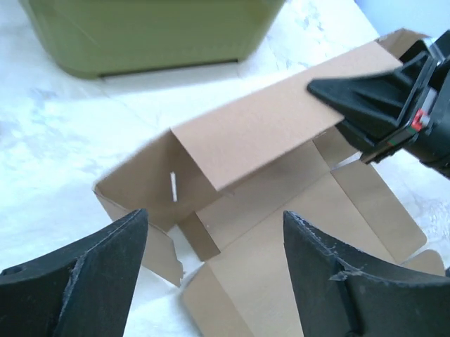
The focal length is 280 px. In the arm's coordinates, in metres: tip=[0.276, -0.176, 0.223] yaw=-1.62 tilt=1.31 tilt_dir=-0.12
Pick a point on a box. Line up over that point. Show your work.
Box: pixel (267, 133)
Where the gripper would land: (176, 262)
Offset right in the image ≈ 0.045 m
Offset up in the image ≈ 0.076 m
Image right, in the arm's axes = (cos(yaw), sin(yaw)) = (cos(-1.62), sin(-1.62)) = (-0.049, -0.999)
Image up, in the arm's axes = (-sin(yaw), cos(yaw)) = (0.999, -0.049)
Move = offset right * image right + offset up * image up = 0.045 * (-0.049, -0.999) + 0.076 * (0.999, -0.049) = (0.074, -0.049) m
Target = tip + move = (0.276, -0.176) + (0.074, -0.049) = (0.350, -0.225) m
Length of the move = sqrt(0.074^2 + (-0.049)^2) = 0.089 m
Lined up already (within 0.02 m)? 0.089 >= 0.02, so no
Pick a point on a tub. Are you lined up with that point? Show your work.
Tub: pixel (140, 35)
Where the gripper would land: (176, 262)
Offset right in the image ≈ -0.075 m
Offset up in the image ≈ 0.260 m
Image right, in the arm's axes = (cos(yaw), sin(yaw)) = (cos(-1.62), sin(-1.62)) = (-0.049, -0.999)
Image up, in the arm's axes = (-sin(yaw), cos(yaw)) = (0.999, -0.049)
Move = offset right * image right + offset up * image up = -0.075 * (-0.049, -0.999) + 0.260 * (0.999, -0.049) = (0.263, 0.062) m
Target = tip + move = (0.276, -0.176) + (0.263, 0.062) = (0.539, -0.114) m
Length of the move = sqrt(0.263^2 + 0.062^2) = 0.270 m
Lined up (within 0.02 m)? 0.270 >= 0.02, so no
